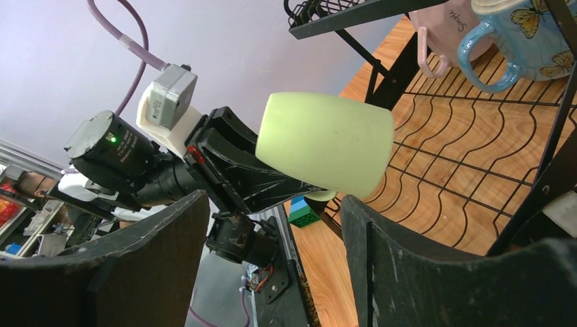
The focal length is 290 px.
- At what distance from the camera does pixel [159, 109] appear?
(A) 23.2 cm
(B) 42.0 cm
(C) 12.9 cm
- A
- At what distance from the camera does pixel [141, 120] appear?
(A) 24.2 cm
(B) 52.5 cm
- A
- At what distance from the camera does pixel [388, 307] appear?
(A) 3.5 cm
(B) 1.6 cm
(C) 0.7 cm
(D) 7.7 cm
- D
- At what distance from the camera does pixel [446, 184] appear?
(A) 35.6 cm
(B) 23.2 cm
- A
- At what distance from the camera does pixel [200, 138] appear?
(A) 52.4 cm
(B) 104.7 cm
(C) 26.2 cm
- C
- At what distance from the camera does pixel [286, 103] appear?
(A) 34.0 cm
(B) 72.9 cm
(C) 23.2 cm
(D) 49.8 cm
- C
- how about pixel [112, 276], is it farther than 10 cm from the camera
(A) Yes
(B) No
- B
